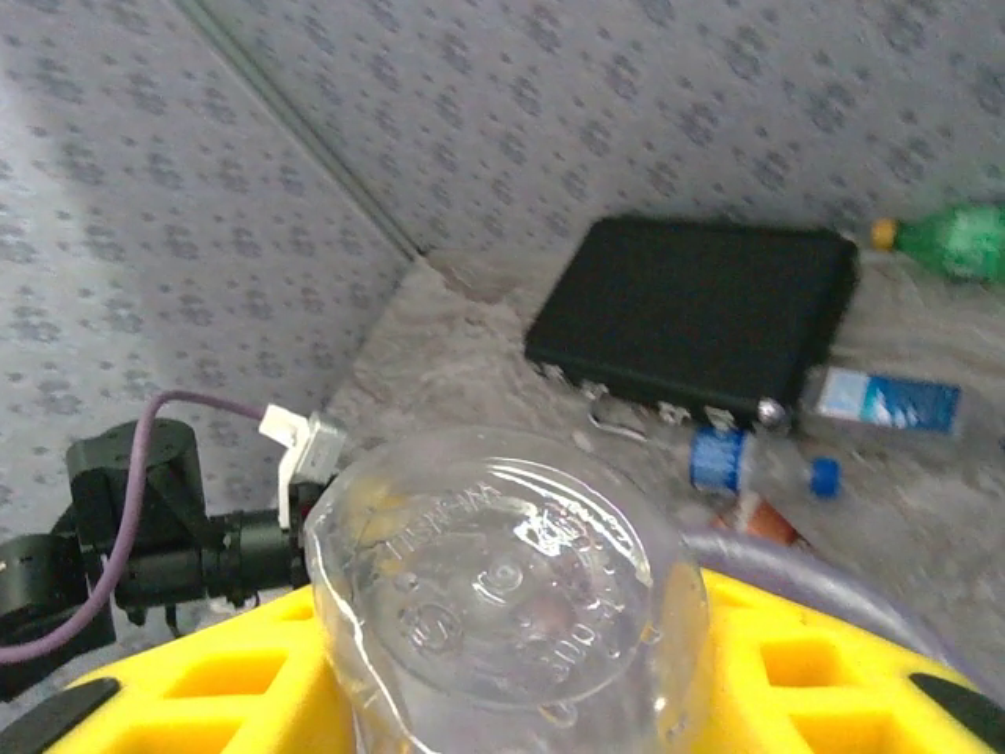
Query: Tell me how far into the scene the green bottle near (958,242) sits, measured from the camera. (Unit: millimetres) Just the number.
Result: 511
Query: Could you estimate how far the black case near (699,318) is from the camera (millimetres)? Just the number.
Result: 590
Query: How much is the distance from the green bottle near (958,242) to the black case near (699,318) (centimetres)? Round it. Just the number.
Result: 22
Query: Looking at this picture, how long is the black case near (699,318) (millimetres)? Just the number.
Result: 292
